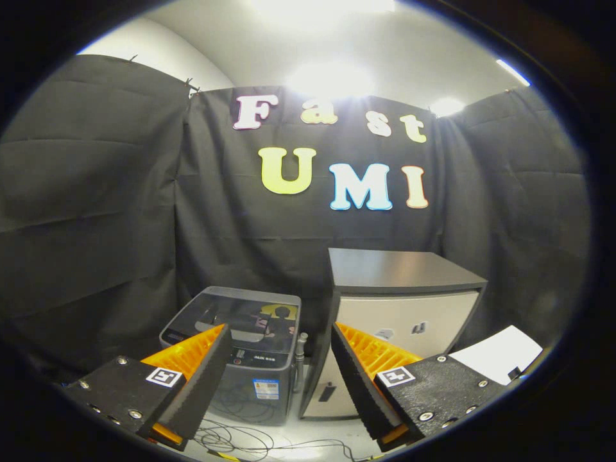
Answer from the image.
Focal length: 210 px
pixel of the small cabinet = (397, 321)
